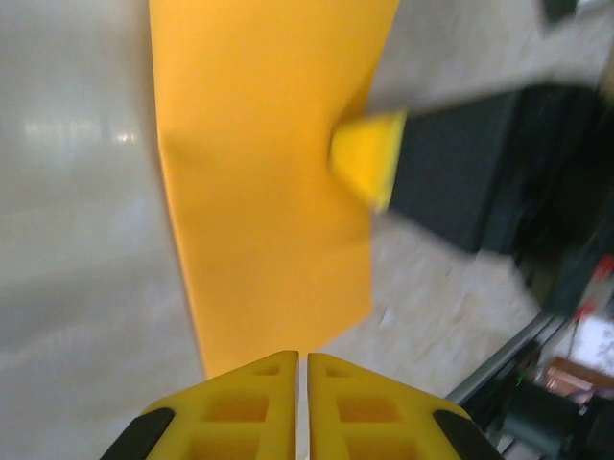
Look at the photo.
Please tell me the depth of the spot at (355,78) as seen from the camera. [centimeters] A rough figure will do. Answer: 16 centimeters.
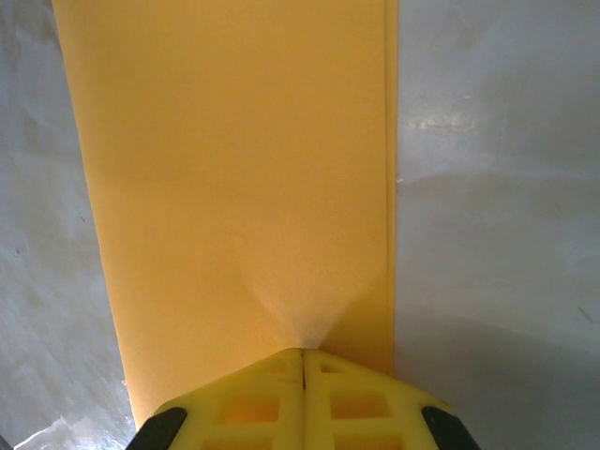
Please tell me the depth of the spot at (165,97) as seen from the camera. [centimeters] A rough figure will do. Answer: 10 centimeters.
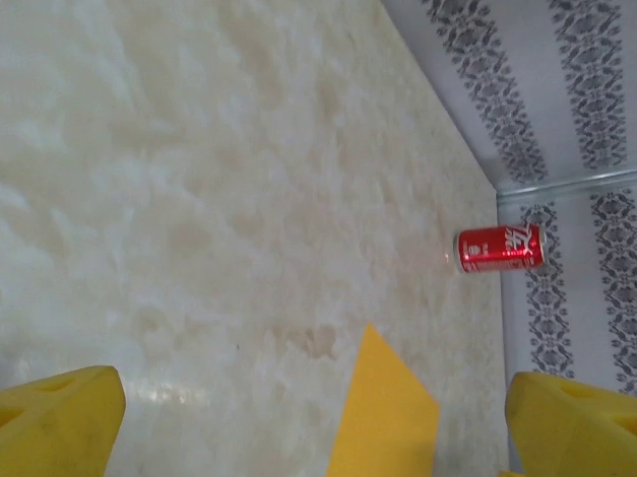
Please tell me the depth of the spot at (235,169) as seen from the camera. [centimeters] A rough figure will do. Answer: 26 centimeters.
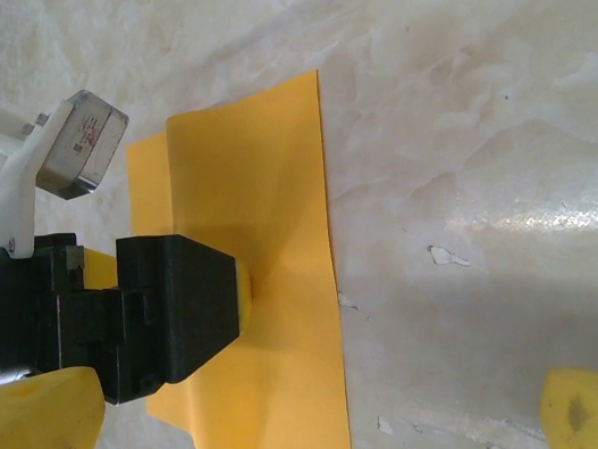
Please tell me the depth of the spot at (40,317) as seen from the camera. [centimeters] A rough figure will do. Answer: 17 centimeters.
